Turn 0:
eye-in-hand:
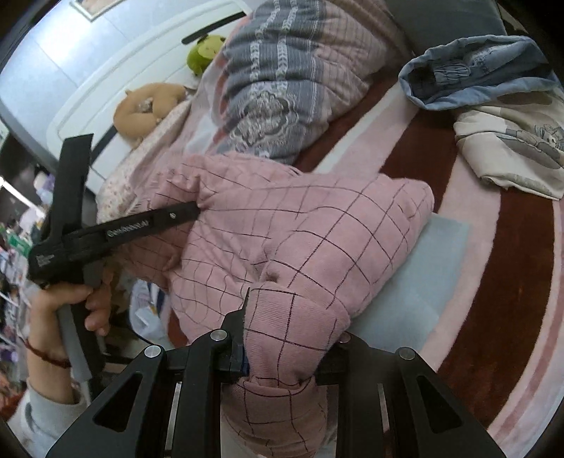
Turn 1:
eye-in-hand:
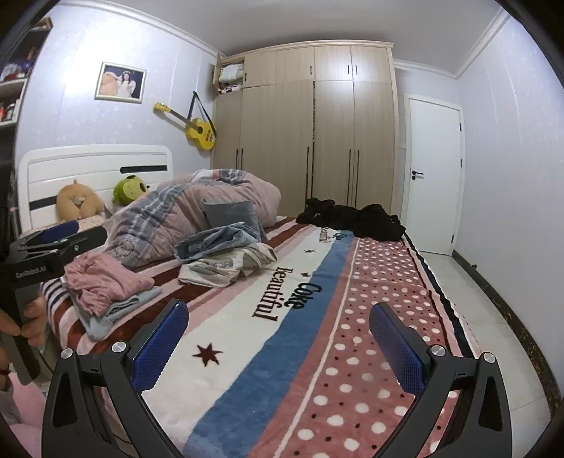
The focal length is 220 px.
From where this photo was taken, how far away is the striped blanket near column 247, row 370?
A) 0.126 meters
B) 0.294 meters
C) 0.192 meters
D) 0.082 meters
B) 0.294 meters
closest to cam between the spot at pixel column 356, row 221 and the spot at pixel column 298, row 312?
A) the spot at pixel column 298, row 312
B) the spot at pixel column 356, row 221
A) the spot at pixel column 298, row 312
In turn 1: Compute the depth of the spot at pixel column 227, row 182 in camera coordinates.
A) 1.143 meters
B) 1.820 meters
A) 1.143 meters
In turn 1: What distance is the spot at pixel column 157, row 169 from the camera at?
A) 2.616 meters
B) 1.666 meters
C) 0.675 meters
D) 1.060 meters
B) 1.666 meters
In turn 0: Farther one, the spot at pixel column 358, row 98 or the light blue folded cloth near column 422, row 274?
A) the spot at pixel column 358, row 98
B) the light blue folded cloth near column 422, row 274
A) the spot at pixel column 358, row 98
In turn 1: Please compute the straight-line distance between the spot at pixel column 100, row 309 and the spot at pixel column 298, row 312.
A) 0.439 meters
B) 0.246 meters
A) 0.439 meters
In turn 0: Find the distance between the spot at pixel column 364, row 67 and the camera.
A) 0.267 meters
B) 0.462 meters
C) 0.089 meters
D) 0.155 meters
A) 0.267 meters
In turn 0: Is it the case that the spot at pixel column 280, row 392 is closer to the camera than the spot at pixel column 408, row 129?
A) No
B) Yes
B) Yes
